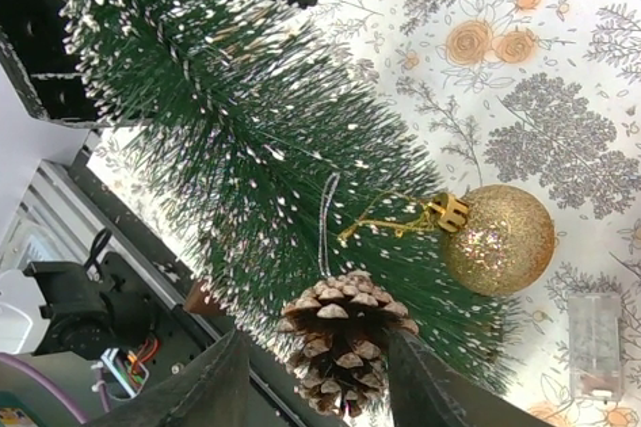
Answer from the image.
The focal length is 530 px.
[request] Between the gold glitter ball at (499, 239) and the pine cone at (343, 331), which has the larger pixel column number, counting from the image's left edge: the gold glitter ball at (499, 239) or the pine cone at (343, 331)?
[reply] the gold glitter ball
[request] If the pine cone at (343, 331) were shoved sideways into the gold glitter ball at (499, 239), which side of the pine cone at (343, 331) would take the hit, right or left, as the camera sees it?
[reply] right
